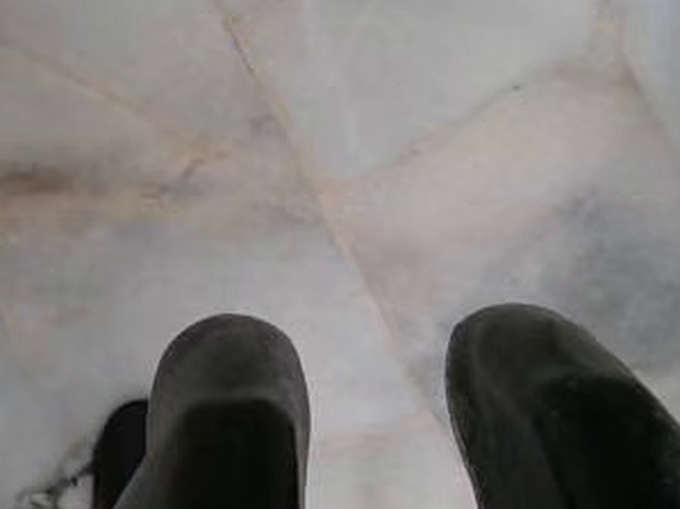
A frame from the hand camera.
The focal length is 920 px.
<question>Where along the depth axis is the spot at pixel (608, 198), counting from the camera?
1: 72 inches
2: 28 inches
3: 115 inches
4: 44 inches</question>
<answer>2: 28 inches</answer>
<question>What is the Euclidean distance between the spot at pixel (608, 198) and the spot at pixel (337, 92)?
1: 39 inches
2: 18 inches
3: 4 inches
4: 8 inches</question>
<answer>4: 8 inches</answer>
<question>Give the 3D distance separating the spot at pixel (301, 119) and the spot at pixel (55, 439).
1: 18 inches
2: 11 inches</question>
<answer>2: 11 inches</answer>
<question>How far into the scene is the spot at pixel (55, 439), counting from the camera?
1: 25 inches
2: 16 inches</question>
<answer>1: 25 inches</answer>
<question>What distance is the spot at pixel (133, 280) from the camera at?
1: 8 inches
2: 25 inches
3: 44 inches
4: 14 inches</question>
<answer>2: 25 inches</answer>
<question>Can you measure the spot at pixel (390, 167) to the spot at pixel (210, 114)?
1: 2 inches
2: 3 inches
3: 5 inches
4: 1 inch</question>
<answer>3: 5 inches</answer>
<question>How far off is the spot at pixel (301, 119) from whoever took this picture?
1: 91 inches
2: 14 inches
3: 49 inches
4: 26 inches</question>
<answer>4: 26 inches</answer>
